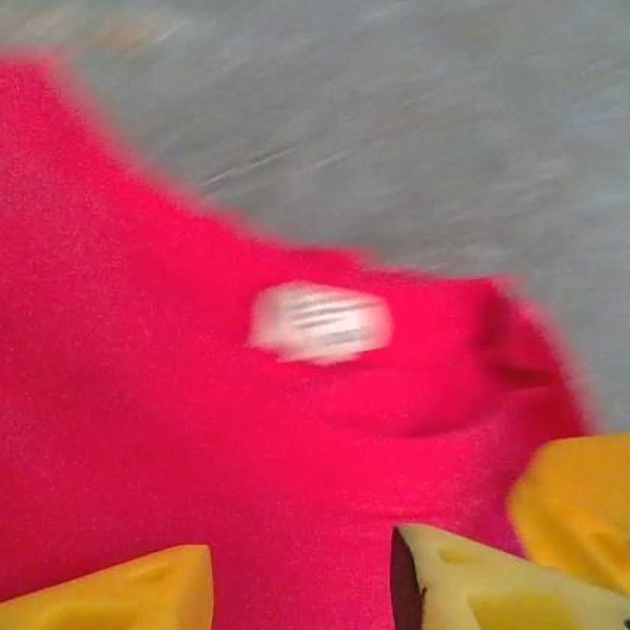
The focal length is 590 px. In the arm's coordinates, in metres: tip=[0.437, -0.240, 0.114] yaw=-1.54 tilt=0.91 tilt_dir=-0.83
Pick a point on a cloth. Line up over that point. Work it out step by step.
Cloth: at (52, 409)
Where the gripper would land: (100, 501)
Error right in the image ≈ -0.012 m
Error up in the image ≈ 0.023 m
Image right, in the arm's axes = (cos(yaw), sin(yaw)) = (cos(-1.54), sin(-1.54)) = (0.031, -1.000)
Image up, in the arm's axes = (-sin(yaw), cos(yaw)) = (1.000, 0.031)
Move = error right × image right + error up × image up = -0.012 × (0.031, -1.000) + 0.023 × (1.000, 0.031) = (0.023, 0.013) m
Target = tip + move = (0.437, -0.240) + (0.023, 0.013) = (0.460, -0.227) m
Distance to move = √(0.023² + 0.013²) = 0.026 m
Lined up before moving (within 0.02 m)? 0.026 ≥ 0.02, so no
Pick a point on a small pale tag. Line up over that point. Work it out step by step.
Small pale tag: at (308, 323)
Where the gripper would land: (100, 501)
Error right in the image ≈ 0.063 m
Error up in the image ≈ 0.048 m
Image right, in the arm's axes = (cos(yaw), sin(yaw)) = (cos(-1.54), sin(-1.54)) = (0.031, -1.000)
Image up, in the arm's axes = (-sin(yaw), cos(yaw)) = (1.000, 0.031)
Move = error right × image right + error up × image up = 0.063 × (0.031, -1.000) + 0.048 × (1.000, 0.031) = (0.050, -0.062) m
Target = tip + move = (0.437, -0.240) + (0.050, -0.062) = (0.487, -0.302) m
Distance to move = √(0.050² + (-0.062)²) = 0.080 m
Lined up before moving (within 0.02 m)? 0.080 ≥ 0.02, so no
